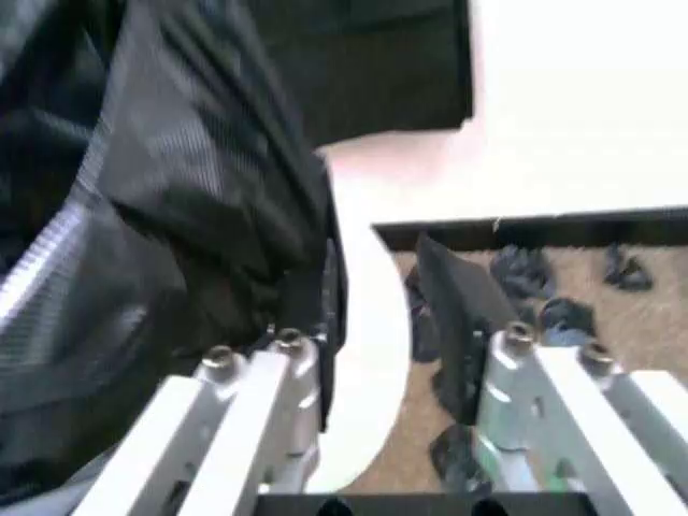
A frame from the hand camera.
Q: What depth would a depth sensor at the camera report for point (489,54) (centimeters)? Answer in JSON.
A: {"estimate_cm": 37.2}
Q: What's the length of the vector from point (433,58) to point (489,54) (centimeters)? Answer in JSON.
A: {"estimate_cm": 6.8}
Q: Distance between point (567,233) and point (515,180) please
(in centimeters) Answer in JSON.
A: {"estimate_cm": 10.5}
